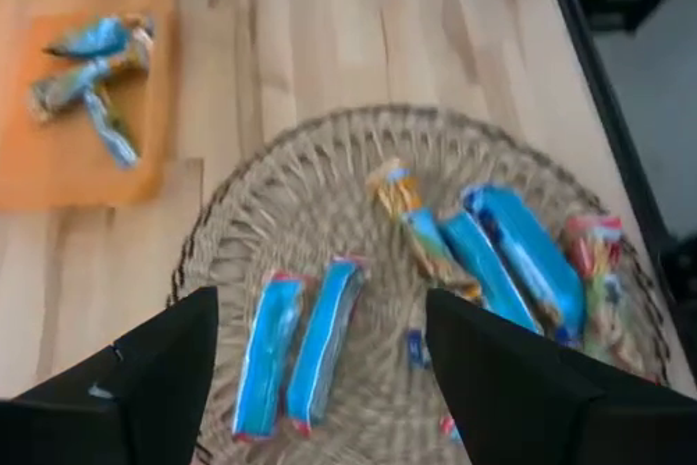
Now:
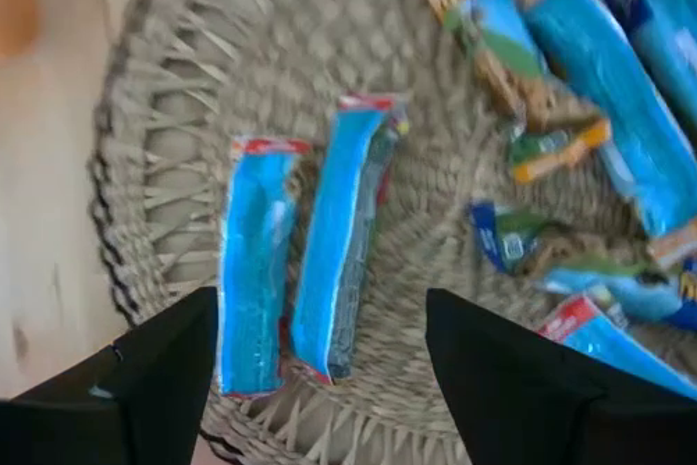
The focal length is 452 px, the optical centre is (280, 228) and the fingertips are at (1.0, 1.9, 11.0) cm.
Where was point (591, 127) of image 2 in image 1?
[471, 288]
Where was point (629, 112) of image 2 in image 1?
[492, 282]
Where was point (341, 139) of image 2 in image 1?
[330, 277]
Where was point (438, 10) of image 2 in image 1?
[392, 216]
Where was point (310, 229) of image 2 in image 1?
[306, 331]
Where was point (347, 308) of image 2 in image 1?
[324, 380]
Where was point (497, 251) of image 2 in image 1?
[419, 355]
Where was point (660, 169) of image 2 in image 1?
[510, 316]
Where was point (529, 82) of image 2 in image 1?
[438, 260]
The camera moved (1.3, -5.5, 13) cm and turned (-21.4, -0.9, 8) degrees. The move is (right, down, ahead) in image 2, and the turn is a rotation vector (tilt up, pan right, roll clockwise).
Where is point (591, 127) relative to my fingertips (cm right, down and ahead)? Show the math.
Same point in image 1: (471, 288)
Lens distortion: small
Without the rotation = (471, 288) rotated by (21.4, 0.9, -8) degrees = (480, 88)
Parallax in x = 480 - 591 = -111 px
Pixels from centre = 480 - 280 = 200 px
Depth = (focal length × move right - pixels from centre × move ahead) / parallax = (452 × 1.3 - 200 × 13) / (-111) = (587.6 - 2600) / (-111) = -2012.4 / (-111) = 18.1 cm
Right of the camera ≈ 12.6 cm
Down from the camera ≈ -4.1 cm
Offset = (right, down, depth) - fingertips = (12.6, -4.1, 18.1) - (1.0, 1.9, 11.0) = (11.6, -6.0, 7.1) cm
Between the fingers? no
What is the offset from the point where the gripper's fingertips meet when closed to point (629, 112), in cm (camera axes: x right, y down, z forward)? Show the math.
Same point in image 1: (492, 282)
Lens distortion: small
Without the rotation = (492, 282) rotated by (21.4, 0.9, -8) degrees = (503, 78)
Parallax in x = 503 - 629 = -126 px
Pixels from centre = 503 - 280 = 223 px
Depth = (focal length × move right - pixels from centre × move ahead) / parallax = (452 × 1.3 - 223 × 13) / (-126) = (587.6 - 2899) / (-126) = -2311.4 / (-126) = 18.3 cm
Right of the camera ≈ 14.3 cm
Down from the camera ≈ -4.8 cm
Offset = (right, down, depth) - fingertips = (14.3, -4.8, 18.3) - (1.0, 1.9, 11.0) = (13.3, -6.7, 7.3) cm
Between the fingers? no
